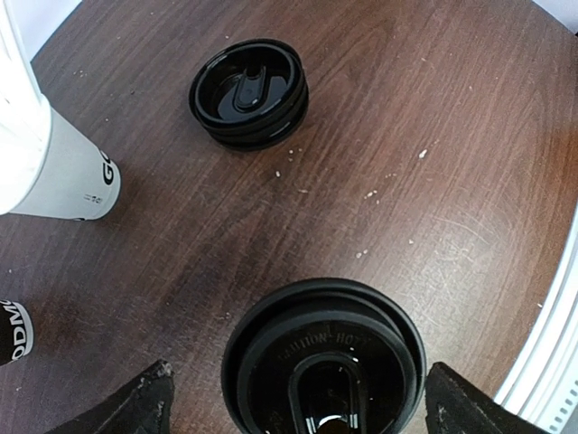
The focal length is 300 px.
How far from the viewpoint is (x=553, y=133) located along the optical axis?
0.242 m

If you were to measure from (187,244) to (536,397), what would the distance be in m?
0.362

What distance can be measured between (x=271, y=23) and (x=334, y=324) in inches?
11.63

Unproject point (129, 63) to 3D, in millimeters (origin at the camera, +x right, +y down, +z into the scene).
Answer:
(-183, -178, 266)

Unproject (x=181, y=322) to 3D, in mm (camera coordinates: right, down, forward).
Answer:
(-94, 78, 228)

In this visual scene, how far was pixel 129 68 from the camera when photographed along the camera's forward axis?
0.870 ft

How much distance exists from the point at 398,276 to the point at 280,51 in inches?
7.74

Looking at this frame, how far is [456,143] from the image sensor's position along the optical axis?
24.2cm

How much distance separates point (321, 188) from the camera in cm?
23.9

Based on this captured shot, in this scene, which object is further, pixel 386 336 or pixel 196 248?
pixel 196 248

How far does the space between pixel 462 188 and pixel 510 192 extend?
5.5cm

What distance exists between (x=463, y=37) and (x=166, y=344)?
0.429 metres

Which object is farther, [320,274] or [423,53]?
[423,53]

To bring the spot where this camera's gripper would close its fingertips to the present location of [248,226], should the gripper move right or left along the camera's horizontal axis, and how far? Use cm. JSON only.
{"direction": "left", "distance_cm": 3.9}

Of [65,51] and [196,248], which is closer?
[196,248]

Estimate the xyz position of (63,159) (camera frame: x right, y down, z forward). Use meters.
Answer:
(-0.156, -0.045, 0.159)

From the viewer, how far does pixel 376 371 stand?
0.347 feet

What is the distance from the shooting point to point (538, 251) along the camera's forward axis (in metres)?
0.226

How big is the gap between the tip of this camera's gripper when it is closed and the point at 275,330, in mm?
22

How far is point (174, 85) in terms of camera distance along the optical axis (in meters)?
0.258

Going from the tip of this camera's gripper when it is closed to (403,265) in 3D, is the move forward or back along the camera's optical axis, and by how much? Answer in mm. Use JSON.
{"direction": "forward", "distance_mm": 136}

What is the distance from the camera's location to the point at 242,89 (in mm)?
221

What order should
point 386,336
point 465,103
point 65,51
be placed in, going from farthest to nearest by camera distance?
point 65,51 > point 465,103 > point 386,336

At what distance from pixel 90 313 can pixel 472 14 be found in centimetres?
53.0

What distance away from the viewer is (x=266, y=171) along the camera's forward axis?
0.243 metres

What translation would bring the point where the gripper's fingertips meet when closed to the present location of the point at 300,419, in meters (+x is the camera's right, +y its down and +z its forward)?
(0.000, 0.022, 0.009)

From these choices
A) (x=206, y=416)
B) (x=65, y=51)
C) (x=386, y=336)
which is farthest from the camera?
(x=65, y=51)
